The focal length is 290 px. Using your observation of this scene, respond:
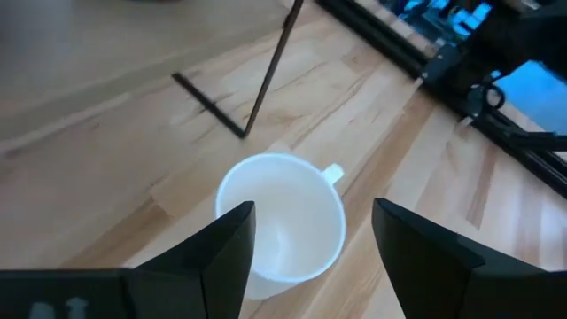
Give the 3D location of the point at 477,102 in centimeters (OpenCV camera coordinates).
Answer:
(34.2, -10.8, 51.0)

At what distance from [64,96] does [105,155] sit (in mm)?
167

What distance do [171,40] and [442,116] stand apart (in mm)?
488

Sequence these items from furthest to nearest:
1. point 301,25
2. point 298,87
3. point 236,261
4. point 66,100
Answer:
1. point 301,25
2. point 298,87
3. point 66,100
4. point 236,261

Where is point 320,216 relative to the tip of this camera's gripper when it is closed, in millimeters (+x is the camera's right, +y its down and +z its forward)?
(15, 20, 99)

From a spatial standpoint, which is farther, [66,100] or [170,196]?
[170,196]

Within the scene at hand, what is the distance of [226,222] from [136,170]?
211 mm

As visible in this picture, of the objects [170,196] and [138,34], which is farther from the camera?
[170,196]

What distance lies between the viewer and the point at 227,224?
0.083m

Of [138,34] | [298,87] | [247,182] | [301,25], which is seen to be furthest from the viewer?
[301,25]

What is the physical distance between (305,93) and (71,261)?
318 mm

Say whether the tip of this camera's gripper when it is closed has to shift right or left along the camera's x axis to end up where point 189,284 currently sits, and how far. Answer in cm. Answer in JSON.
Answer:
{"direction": "left", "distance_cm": 2.8}

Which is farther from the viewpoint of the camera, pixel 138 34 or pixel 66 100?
pixel 138 34

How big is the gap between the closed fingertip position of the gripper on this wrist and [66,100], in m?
0.104

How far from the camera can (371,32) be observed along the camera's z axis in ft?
1.813

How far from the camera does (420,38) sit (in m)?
0.630

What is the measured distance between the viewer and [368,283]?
0.277 metres

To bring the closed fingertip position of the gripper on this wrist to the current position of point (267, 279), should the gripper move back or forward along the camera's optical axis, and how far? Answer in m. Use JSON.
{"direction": "forward", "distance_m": 0.046}

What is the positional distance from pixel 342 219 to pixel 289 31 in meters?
0.143

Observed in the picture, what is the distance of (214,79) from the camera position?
355mm

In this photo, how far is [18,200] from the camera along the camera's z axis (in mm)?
215

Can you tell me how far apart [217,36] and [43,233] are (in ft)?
0.634

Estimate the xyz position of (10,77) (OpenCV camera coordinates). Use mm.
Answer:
(-103, -32, 106)

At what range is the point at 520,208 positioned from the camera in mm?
431

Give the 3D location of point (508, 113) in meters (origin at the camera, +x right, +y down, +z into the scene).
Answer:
(0.446, -0.098, 0.568)

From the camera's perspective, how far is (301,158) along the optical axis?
33.4cm

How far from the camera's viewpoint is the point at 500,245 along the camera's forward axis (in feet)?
1.218
